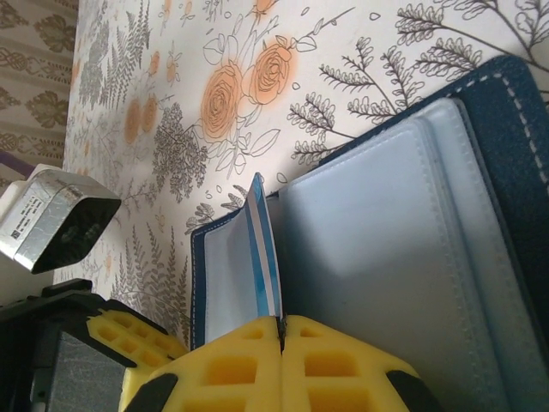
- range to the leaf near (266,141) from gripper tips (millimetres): 82
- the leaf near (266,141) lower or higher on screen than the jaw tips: higher
